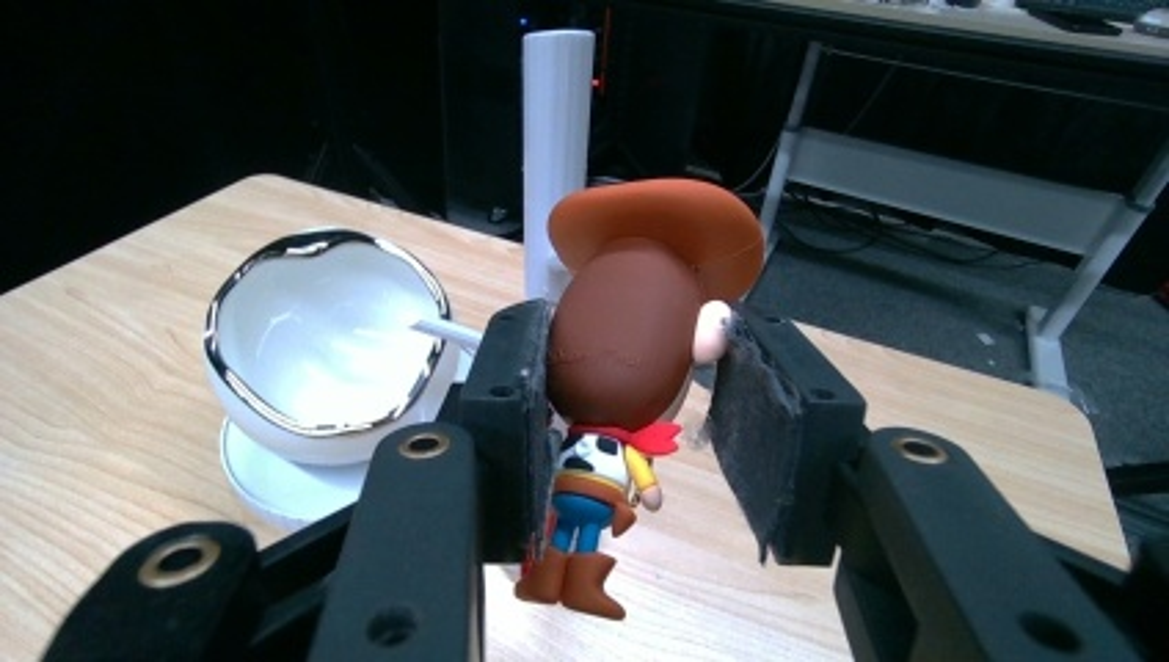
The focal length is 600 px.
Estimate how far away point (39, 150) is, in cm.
93.0
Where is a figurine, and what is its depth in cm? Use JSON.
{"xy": [654, 238], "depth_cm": 10.8}
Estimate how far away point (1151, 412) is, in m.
1.334
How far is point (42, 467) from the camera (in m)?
0.357
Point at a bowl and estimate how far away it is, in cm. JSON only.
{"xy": [326, 373], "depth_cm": 37.4}
